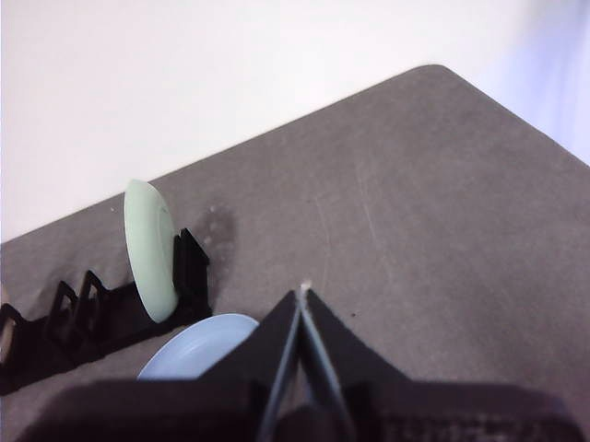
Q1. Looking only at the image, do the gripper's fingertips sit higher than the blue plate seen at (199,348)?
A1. yes

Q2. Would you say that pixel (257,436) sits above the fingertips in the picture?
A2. no

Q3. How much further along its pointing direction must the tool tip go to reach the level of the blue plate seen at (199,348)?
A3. 32.5 centimeters

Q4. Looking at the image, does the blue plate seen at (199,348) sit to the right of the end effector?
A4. no

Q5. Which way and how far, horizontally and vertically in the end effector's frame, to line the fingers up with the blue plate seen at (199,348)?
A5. left by 13.1 centimeters, then down by 27.6 centimeters

